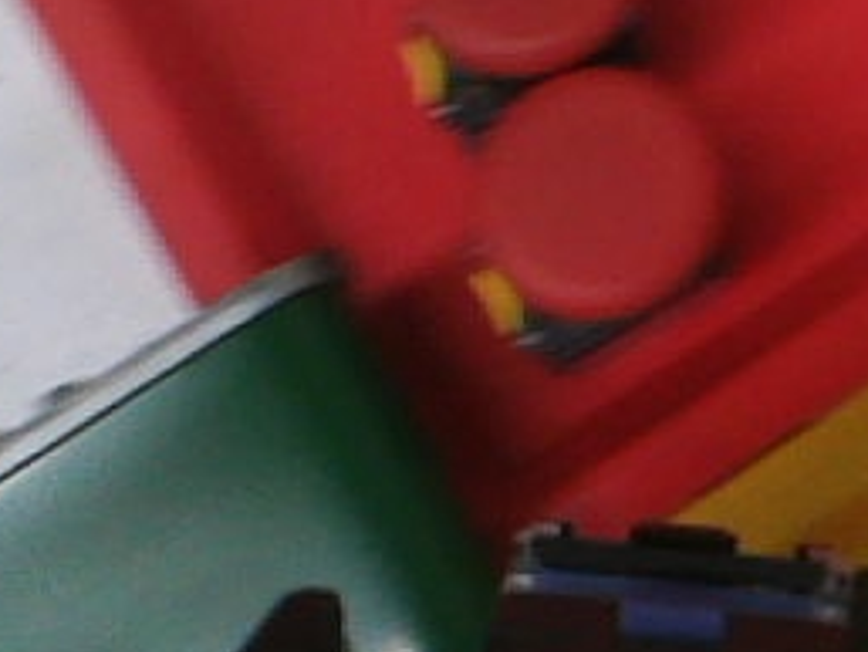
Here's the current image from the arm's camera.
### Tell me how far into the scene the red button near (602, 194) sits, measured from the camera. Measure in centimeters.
about 24.6cm

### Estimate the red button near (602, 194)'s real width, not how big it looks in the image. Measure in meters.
about 0.036m

